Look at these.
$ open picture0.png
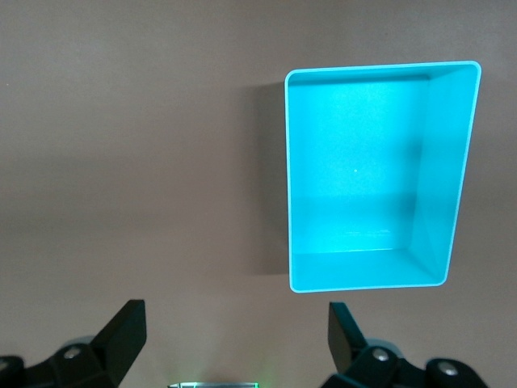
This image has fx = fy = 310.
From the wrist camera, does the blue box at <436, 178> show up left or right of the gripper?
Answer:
Right
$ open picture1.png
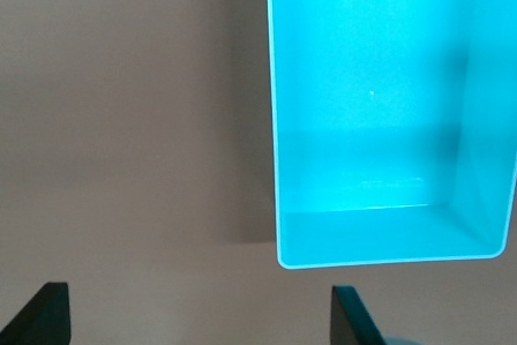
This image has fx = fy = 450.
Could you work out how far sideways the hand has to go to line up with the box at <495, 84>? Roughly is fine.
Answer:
Right: 0.28 m
